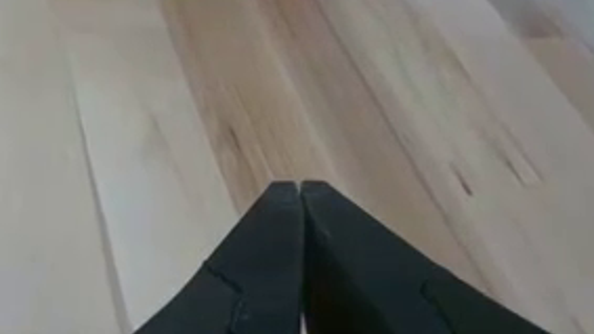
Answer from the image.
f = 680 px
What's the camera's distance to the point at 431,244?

About 25.1 cm from the camera.

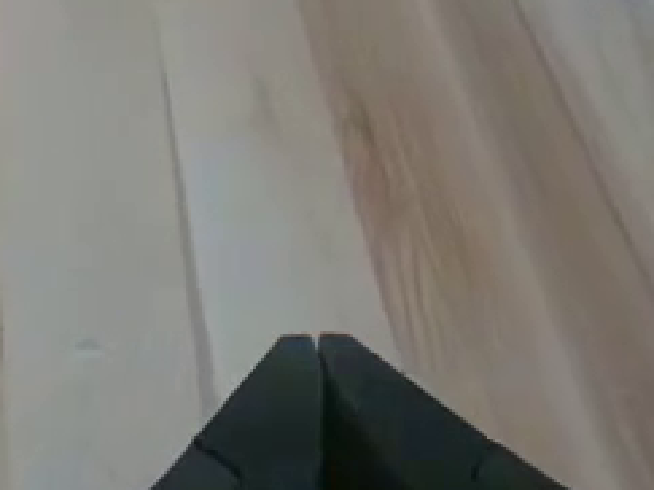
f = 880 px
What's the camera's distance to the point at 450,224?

About 23.0 cm from the camera.

